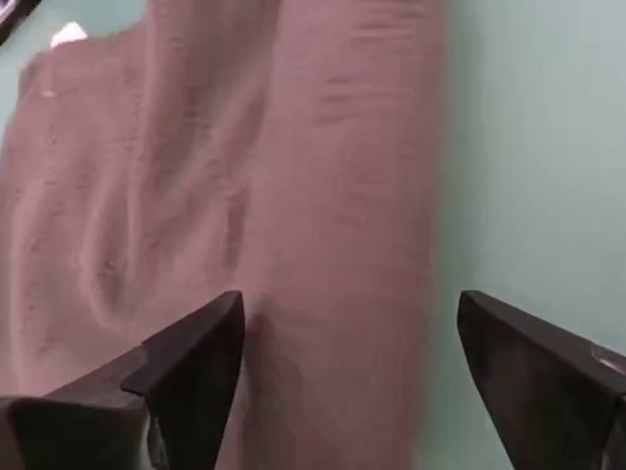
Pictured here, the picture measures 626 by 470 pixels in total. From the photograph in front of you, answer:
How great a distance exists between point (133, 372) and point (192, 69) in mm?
148

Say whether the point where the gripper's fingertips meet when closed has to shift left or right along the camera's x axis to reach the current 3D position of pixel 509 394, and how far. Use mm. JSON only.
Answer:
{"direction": "right", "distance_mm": 29}

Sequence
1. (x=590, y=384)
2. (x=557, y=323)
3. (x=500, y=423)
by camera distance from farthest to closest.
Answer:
1. (x=557, y=323)
2. (x=500, y=423)
3. (x=590, y=384)

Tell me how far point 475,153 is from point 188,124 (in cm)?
11.5

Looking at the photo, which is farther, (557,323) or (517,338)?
(557,323)

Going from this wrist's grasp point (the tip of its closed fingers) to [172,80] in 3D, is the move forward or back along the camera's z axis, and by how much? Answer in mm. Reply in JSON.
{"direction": "forward", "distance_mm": 69}

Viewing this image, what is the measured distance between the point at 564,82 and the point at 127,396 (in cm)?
16.4

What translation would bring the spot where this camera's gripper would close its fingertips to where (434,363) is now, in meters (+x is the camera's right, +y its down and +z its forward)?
(0.029, 0.021, 0.025)

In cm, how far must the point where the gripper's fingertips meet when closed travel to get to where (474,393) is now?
5.1

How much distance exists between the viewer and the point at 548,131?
0.475ft

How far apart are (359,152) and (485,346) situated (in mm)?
67

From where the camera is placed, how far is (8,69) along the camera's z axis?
367mm

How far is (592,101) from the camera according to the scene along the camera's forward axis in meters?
0.142

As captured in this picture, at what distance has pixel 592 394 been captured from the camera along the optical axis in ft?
0.203

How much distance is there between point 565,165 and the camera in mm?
139

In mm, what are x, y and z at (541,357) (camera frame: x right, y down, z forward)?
(40, 21, 73)

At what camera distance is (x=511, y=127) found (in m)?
0.151

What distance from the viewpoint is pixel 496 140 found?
15.2 centimetres

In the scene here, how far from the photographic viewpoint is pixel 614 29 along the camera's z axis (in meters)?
0.146

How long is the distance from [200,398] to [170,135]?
5.04 inches

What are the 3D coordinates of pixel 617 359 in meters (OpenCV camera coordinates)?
(0.050, 0.020, 0.069)

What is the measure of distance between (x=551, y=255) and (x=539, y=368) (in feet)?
0.226

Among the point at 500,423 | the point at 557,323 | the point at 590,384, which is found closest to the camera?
the point at 590,384

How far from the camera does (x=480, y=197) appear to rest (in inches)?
5.79

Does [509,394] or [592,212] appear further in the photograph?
[592,212]

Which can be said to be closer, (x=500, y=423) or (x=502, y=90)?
(x=500, y=423)

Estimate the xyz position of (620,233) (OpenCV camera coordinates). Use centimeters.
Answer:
(9.2, -0.1, 12.5)
